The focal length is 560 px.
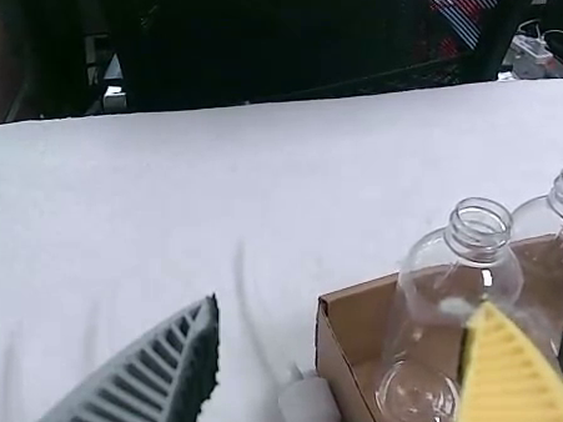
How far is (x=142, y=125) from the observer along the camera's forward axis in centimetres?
46.3

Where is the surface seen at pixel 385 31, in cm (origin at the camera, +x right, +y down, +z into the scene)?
(10.9, -19.0, 59.7)

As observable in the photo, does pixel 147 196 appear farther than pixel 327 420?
Yes

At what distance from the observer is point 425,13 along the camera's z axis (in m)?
0.592

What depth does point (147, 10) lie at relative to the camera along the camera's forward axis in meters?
0.561

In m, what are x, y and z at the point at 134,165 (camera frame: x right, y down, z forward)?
(-0.112, -0.035, 0.424)

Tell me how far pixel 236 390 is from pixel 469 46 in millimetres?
483

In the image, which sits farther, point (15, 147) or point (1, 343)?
point (15, 147)

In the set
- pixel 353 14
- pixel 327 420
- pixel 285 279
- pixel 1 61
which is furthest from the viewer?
pixel 1 61

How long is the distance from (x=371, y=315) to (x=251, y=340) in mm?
76

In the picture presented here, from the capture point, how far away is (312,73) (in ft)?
2.063

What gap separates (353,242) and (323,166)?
0.079m

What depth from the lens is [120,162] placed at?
0.427m

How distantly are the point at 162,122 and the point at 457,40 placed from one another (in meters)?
0.341

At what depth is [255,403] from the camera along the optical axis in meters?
0.280

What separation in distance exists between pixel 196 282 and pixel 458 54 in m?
0.434

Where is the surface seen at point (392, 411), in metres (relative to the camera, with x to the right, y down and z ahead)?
(0.051, 0.093, 0.265)

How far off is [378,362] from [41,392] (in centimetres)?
17.3

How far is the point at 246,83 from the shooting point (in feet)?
2.072

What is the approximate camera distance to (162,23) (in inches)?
22.48

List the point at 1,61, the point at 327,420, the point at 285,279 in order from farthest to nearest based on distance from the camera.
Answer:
the point at 1,61, the point at 285,279, the point at 327,420

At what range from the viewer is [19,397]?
0.946 feet
